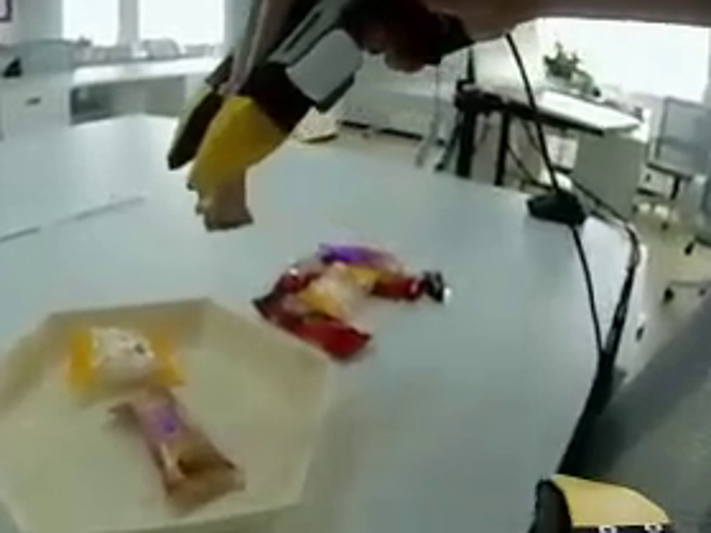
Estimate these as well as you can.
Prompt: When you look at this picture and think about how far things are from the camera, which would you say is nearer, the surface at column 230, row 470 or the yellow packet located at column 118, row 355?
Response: It's the surface at column 230, row 470.

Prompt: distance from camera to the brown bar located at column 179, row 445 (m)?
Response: 0.252 m or so.

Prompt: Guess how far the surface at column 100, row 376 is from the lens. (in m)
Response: Roughly 0.294 m from the viewpoint.

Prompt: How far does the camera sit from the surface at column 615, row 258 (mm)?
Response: Close to 641 mm.

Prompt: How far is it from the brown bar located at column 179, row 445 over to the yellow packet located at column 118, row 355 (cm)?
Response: Straight line: 8.8 cm.

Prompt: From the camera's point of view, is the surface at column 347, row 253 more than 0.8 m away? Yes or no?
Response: no

